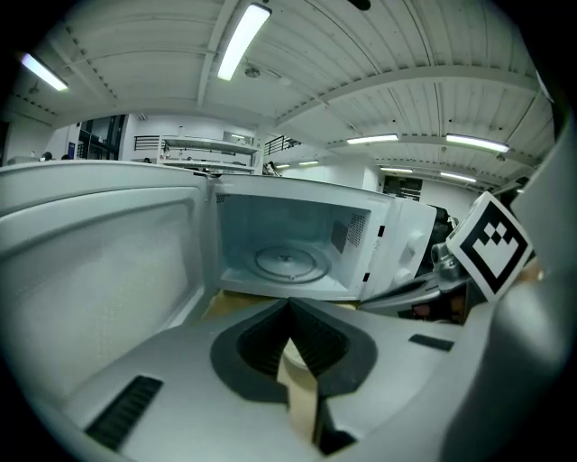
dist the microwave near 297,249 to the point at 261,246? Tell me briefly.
Close to 0.122 m.
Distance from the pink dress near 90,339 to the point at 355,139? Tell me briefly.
There isn't a pink dress in this view.
